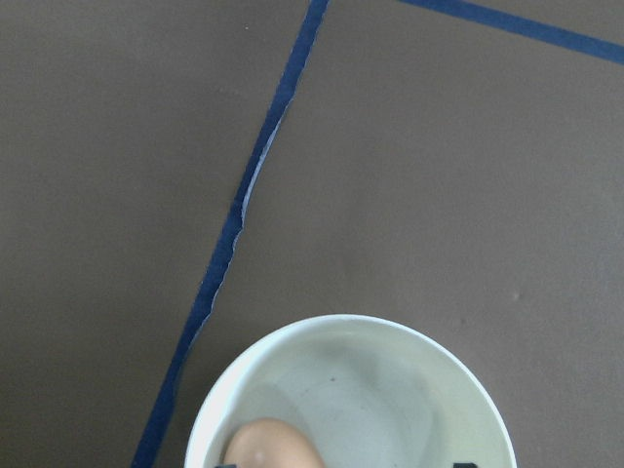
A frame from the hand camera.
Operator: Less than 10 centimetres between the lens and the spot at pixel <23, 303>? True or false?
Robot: False
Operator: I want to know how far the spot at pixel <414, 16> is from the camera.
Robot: Depth: 24.3 centimetres.
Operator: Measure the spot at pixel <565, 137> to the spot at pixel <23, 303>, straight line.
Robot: Roughly 28.7 centimetres.
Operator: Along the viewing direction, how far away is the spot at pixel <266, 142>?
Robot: Roughly 23.5 centimetres.
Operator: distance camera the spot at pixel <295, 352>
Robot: The spot at pixel <295, 352> sits about 20.9 centimetres away.
